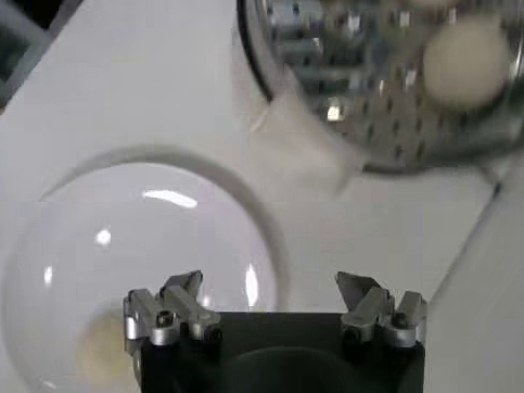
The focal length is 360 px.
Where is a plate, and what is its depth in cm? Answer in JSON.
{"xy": [142, 223], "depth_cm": 43.5}
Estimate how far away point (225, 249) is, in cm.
44.8
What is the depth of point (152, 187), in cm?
42.6
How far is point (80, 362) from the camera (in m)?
0.427
